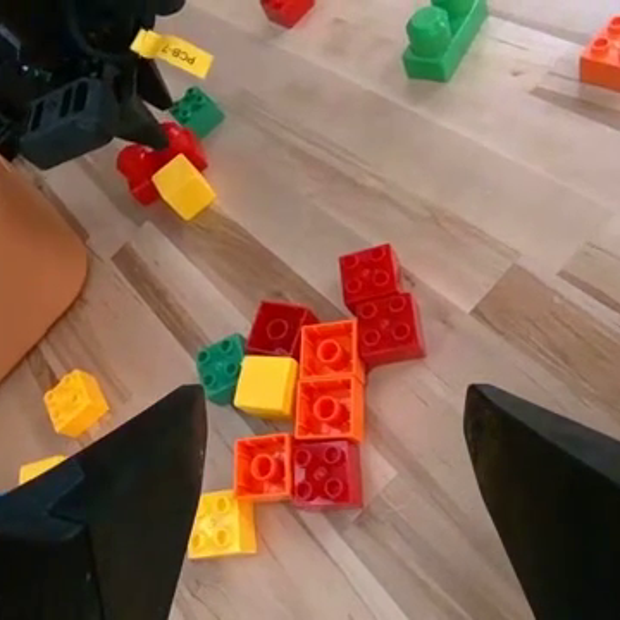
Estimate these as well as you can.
Operator: Camera distance of the small green plastic brick at (x=441, y=28)? I need it in cm. Just the number.
Robot: 35.1
Operator: Would you mind estimating how wide the small red plastic brick at (x=326, y=458) is? I need it in cm. Just the number.
Robot: 3.4
